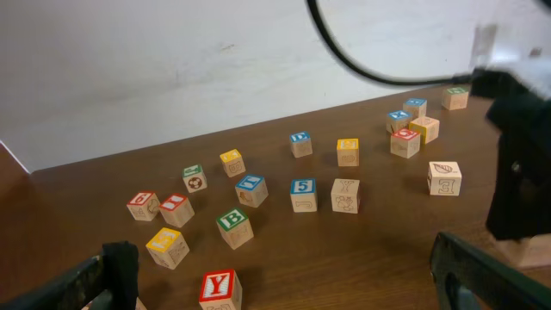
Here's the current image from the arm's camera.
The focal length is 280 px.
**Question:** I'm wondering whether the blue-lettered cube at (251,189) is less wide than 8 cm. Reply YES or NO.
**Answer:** YES

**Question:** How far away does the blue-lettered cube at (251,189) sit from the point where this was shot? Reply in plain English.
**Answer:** The blue-lettered cube at (251,189) sits 36.6 cm from the camera.

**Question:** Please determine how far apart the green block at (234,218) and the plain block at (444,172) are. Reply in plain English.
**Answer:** The real-world distance between the green block at (234,218) and the plain block at (444,172) is approximately 24.8 cm.

